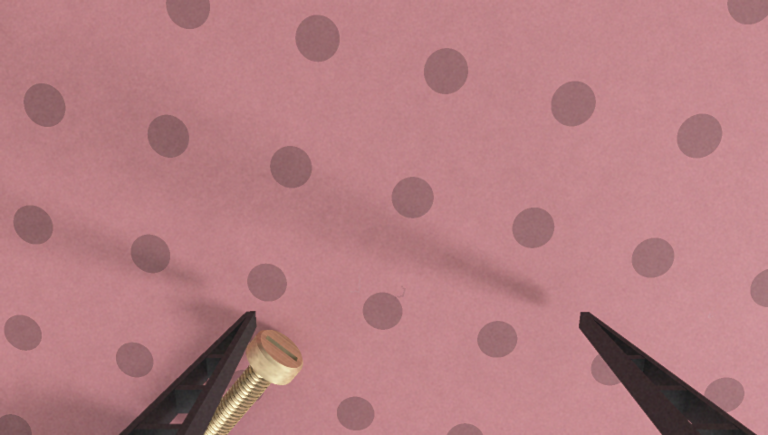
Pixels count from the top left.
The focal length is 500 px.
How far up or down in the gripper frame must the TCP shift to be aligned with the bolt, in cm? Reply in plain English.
Aligning the fingers with the bolt, as seen in the wrist camera, takes a vertical move of 1.0 centimetres down.
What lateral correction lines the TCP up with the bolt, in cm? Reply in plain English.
The side offset from the fingertips to the bolt works out to 3.9 centimetres to the left.
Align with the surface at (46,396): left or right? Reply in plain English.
In the photo, the surface at (46,396) is found to the left of the gripper.
